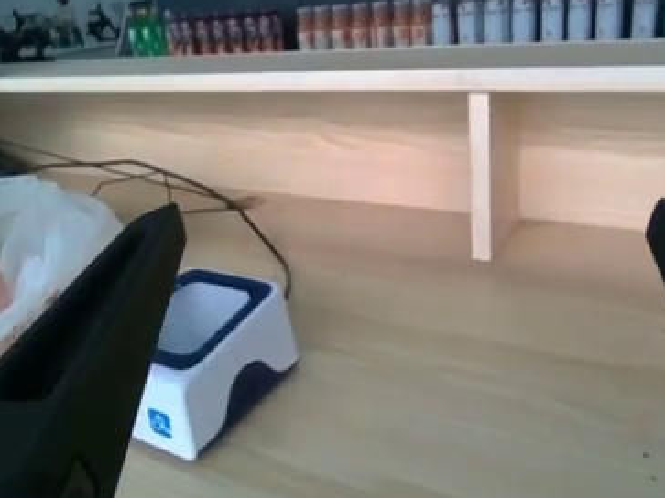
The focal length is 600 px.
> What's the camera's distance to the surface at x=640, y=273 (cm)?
Depth: 48.8 cm.
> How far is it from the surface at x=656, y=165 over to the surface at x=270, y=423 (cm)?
Approximately 40.0 cm.
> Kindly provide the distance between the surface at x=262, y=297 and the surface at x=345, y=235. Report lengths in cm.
I get 24.1 cm.
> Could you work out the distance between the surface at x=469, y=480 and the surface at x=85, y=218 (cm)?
Roughly 44.8 cm.
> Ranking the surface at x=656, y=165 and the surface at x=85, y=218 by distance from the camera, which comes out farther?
It would be the surface at x=85, y=218.
